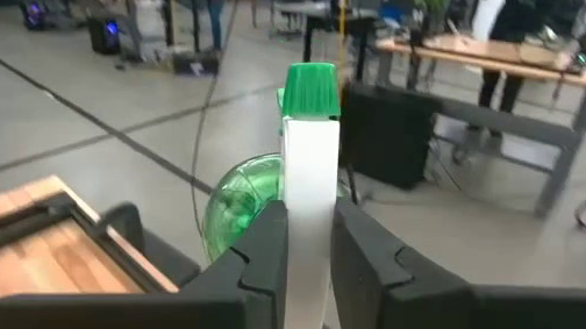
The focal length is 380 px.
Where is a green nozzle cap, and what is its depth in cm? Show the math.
Pixel: (311, 92)
Edge pixels: (310, 63), (310, 119)
Size in pixels = 119 − 63 = 56 px
True size ≈ 1.5 cm
Depth = focal length × true size ÷ size in pixels = 380 × 1.5 ÷ 56 = 10.2 cm
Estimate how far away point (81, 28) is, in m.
6.559
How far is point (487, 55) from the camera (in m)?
2.167
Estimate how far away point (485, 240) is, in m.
2.037
